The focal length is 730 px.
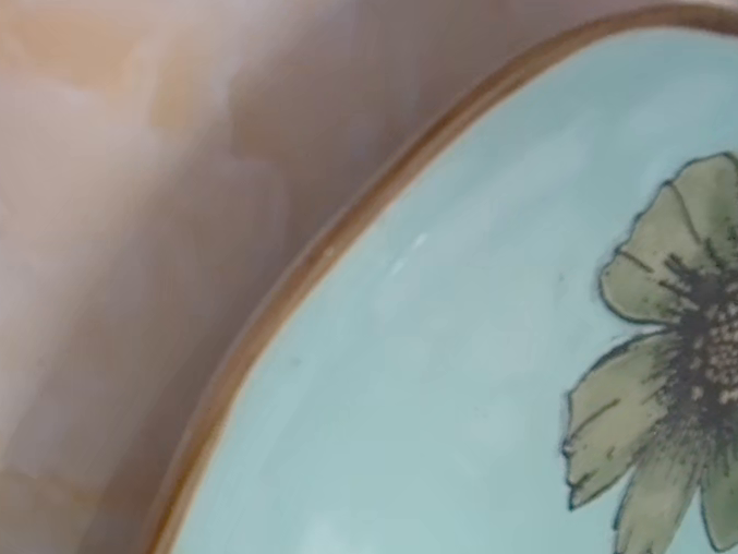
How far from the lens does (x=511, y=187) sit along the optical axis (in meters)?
0.120

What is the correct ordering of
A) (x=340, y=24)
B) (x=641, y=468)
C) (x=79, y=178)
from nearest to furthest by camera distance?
(x=79, y=178), (x=340, y=24), (x=641, y=468)

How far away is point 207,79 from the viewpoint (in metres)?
0.094

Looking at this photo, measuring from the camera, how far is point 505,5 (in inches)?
5.12

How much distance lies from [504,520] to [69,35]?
10.1 centimetres

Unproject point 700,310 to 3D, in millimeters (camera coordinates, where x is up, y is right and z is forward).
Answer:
(-7, 54, 162)

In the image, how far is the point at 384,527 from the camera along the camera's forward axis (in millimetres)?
115

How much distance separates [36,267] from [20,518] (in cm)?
3.0

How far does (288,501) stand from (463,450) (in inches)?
1.36

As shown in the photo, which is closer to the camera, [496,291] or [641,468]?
[496,291]

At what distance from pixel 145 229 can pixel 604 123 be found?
72 millimetres

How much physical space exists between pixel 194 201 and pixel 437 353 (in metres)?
0.043

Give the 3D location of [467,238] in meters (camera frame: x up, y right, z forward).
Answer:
(0.004, 0.012, 0.116)

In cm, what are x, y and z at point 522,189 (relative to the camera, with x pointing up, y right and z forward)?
(1.1, 1.9, 12.2)

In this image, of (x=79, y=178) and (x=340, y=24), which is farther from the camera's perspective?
(x=340, y=24)

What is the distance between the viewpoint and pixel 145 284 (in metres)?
0.091

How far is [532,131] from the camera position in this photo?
120mm

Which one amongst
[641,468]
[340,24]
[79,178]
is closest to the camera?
[79,178]

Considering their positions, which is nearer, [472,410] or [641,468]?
[472,410]

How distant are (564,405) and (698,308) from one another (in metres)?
0.034

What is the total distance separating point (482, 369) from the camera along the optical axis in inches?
4.91

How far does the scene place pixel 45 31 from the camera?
79mm

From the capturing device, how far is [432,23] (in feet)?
0.394
